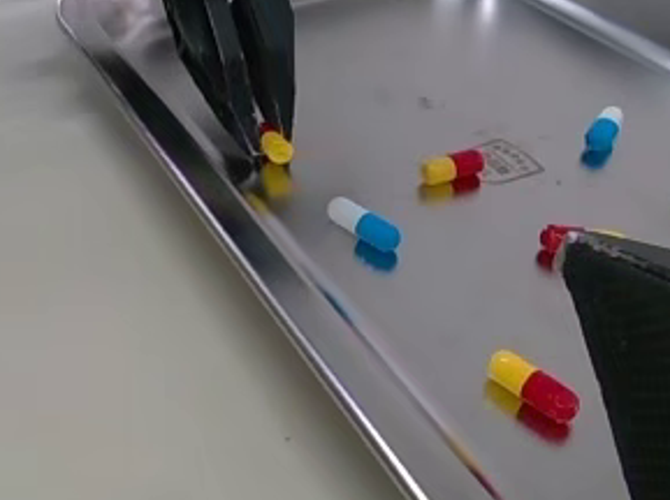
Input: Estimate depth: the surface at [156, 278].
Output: It's roughly 23.5 centimetres from the lens.
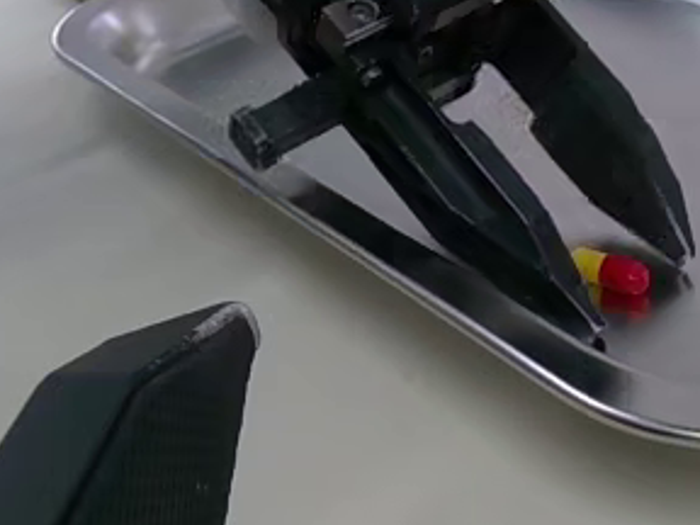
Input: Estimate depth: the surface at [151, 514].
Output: It's roughly 7.6 centimetres from the lens.
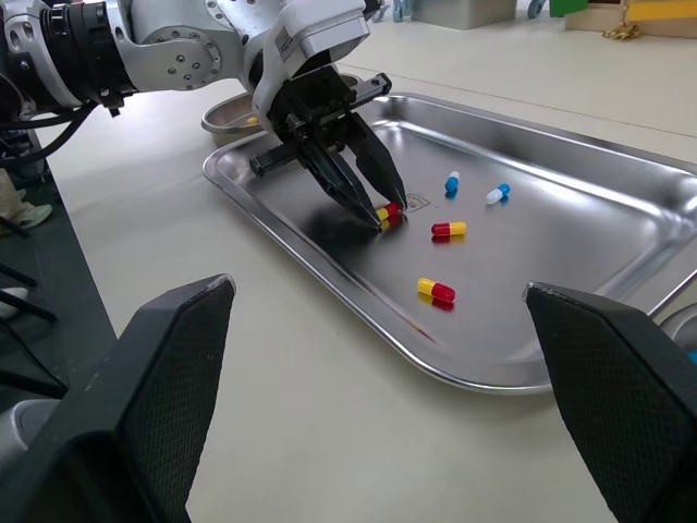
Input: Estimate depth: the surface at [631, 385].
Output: It's roughly 6.6 centimetres from the lens.
